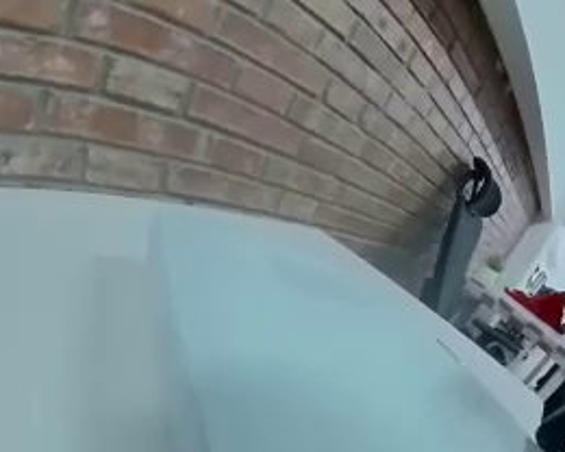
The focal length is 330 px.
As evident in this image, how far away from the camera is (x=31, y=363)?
0.159m

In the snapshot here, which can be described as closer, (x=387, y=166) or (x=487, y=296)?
(x=387, y=166)

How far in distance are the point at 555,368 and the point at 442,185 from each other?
104.0 centimetres

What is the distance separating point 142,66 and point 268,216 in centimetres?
35.4

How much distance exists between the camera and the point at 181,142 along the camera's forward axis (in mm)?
519

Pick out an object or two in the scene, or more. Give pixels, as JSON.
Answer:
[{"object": "folder", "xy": [314, 424]}]

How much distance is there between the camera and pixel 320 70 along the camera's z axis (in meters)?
0.612

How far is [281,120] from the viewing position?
2.009ft

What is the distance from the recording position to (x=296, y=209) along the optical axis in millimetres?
732

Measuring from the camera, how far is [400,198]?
971 millimetres

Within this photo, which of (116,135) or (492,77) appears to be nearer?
(116,135)

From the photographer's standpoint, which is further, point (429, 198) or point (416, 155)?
point (429, 198)

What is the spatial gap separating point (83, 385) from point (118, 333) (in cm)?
5.4

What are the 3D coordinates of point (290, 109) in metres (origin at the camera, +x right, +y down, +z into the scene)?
(0.011, -0.207, 0.612)

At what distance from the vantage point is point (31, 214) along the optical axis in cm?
33.6

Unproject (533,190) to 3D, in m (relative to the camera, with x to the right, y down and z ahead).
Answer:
(1.613, -0.352, 1.893)

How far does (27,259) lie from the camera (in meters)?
0.255

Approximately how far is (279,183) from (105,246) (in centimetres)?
39.6
